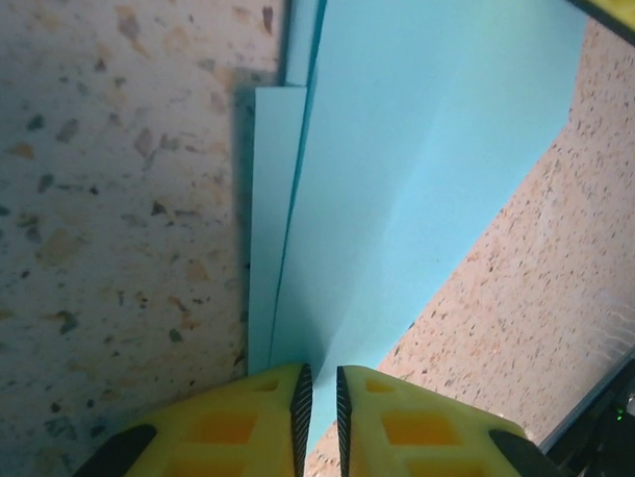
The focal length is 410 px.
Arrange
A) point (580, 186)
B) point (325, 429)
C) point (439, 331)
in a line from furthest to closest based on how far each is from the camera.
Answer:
point (580, 186), point (439, 331), point (325, 429)

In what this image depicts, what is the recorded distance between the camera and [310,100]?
0.070 meters

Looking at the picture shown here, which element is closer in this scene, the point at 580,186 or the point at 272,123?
the point at 272,123

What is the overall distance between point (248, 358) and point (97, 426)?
0.028m

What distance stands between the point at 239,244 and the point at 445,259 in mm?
67

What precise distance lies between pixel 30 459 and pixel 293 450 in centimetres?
4.1

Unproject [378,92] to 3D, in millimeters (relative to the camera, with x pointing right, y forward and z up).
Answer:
(12, 78, 28)

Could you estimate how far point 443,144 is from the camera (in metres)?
0.097

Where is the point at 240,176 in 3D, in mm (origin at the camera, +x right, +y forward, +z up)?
(-13, 67, 10)

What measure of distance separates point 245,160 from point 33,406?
0.048m

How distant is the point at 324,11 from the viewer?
0.214ft

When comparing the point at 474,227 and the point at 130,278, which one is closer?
the point at 130,278

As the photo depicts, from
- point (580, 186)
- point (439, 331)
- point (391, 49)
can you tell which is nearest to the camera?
point (391, 49)

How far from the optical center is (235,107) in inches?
2.44

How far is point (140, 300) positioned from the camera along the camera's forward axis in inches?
2.48

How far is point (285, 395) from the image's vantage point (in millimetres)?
74

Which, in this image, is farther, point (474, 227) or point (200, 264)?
point (474, 227)

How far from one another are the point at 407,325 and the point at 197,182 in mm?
77

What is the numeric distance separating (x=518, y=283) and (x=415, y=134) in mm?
96

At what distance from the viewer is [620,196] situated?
0.201 metres

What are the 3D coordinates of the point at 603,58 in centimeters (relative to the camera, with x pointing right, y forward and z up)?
(9.7, 13.6, 6.1)

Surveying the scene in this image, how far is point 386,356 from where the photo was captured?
11.4 cm

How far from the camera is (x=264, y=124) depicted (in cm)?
6.6
